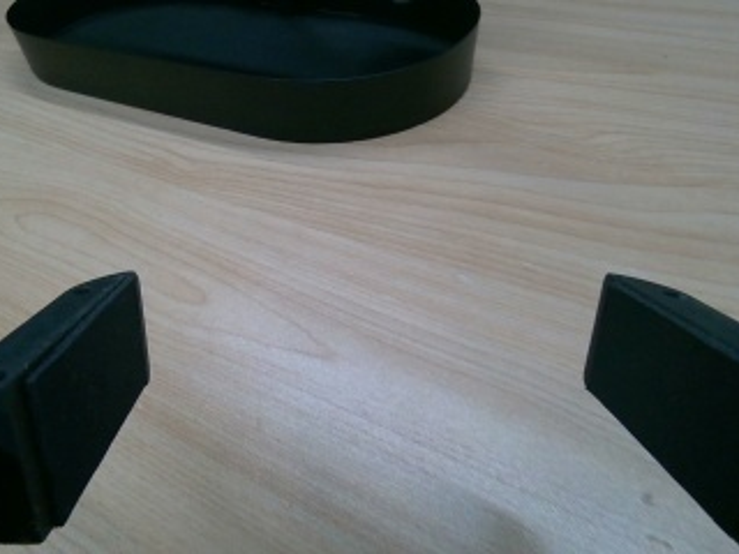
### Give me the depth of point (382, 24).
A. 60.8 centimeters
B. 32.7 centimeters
B.

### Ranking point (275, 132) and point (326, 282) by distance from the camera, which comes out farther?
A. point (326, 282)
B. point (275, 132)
B.

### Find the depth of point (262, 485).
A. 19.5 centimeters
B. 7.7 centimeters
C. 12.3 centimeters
C.

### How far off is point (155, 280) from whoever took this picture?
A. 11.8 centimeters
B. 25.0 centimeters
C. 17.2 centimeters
C.

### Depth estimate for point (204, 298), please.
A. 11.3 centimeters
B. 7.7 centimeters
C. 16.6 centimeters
C.

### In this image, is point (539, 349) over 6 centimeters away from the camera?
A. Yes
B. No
A.

